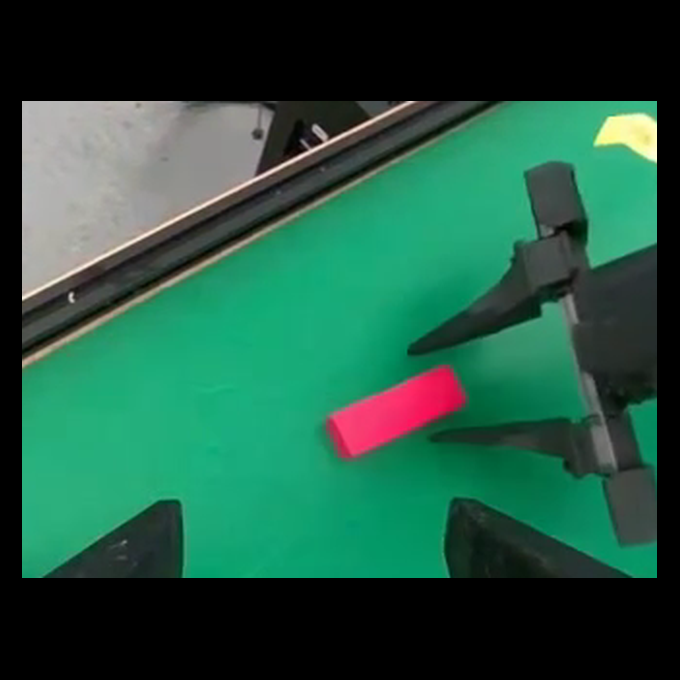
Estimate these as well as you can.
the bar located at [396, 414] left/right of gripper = right
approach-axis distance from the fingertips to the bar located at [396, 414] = 216 mm
